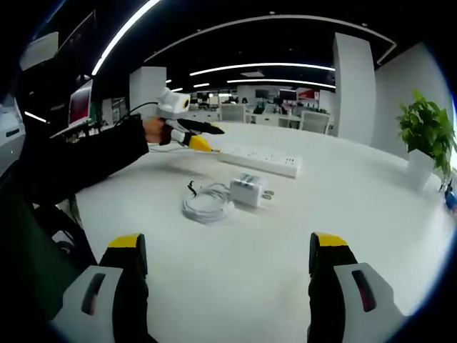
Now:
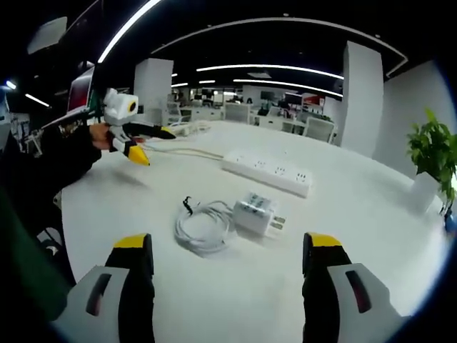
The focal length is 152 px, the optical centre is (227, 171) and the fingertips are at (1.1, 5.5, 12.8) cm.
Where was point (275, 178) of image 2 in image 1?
[267, 164]
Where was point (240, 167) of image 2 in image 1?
[235, 158]
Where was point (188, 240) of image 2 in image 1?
[194, 212]
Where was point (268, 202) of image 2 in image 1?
[258, 178]
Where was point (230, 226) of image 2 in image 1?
[228, 201]
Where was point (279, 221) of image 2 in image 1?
[268, 194]
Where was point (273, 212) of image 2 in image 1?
[261, 185]
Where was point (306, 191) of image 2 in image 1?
[295, 173]
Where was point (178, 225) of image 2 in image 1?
[185, 203]
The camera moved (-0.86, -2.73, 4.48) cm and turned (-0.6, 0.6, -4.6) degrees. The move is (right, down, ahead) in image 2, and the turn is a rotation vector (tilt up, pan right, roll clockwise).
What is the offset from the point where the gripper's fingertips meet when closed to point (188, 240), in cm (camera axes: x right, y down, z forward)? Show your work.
In image 1: (194, 212)
Lens distortion: too large to triangulate
Estimated depth ~ 15.5 cm
Right of the camera ~ -4.4 cm
Down from the camera ~ 7.9 cm
Offset = (right, down, depth) - fingertips = (-4.4, 7.9, 15.5) - (1.1, 5.5, 12.8) = (-5.5, 2.4, 2.7) cm
Is that point where the fingertips would close? no
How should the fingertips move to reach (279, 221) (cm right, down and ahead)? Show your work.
In image 1: (268, 194)
Lens distortion: too large to triangulate
Estimated depth ~ 18.0 cm
Right of the camera ~ 6.7 cm
Down from the camera ~ 6.6 cm
Offset = (right, down, depth) - fingertips = (6.7, 6.6, 18.0) - (1.1, 5.5, 12.8) = (5.6, 1.1, 5.2) cm
Is that point where the fingertips would close? no
